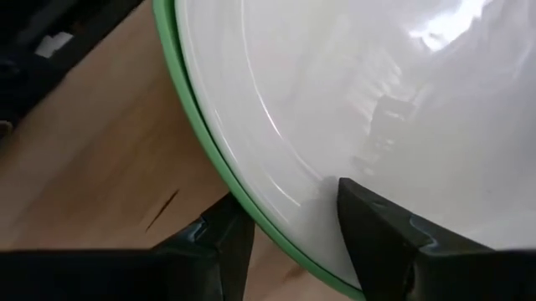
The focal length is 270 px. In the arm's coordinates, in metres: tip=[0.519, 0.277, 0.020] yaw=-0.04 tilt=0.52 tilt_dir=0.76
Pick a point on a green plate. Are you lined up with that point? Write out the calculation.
Green plate: at (185, 88)
Where the gripper would land: (293, 196)
Error right in the picture ≈ -0.044 m
Error up in the picture ≈ 0.037 m
Picture right, in the arm's axes = (cos(yaw), sin(yaw)) = (cos(-0.04), sin(-0.04)) = (0.999, -0.040)
Picture up, in the arm's axes = (-sin(yaw), cos(yaw)) = (0.040, 0.999)
Move = error right × picture right + error up × picture up = -0.044 × (0.999, -0.040) + 0.037 × (0.040, 0.999) = (-0.042, 0.039) m
New position = tip + move = (0.519, 0.277) + (-0.042, 0.039) = (0.477, 0.316) m
Length of the move = √((-0.042)² + 0.039²) = 0.057 m
Lined up (within 0.02 m)? 0.057 ≥ 0.02, so no
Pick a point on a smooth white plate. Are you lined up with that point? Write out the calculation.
Smooth white plate: at (373, 91)
Where the gripper would land: (293, 196)
Error right in the picture ≈ 0.034 m
Error up in the picture ≈ 0.044 m
Picture right, in the arm's axes = (cos(yaw), sin(yaw)) = (cos(-0.04), sin(-0.04)) = (0.999, -0.040)
Picture up, in the arm's axes = (-sin(yaw), cos(yaw)) = (0.040, 0.999)
Move = error right × picture right + error up × picture up = 0.034 × (0.999, -0.040) + 0.044 × (0.040, 0.999) = (0.036, 0.043) m
New position = tip + move = (0.519, 0.277) + (0.036, 0.043) = (0.555, 0.320) m
Length of the move = √(0.036² + 0.043²) = 0.056 m
Lined up (within 0.02 m)? 0.056 ≥ 0.02, so no
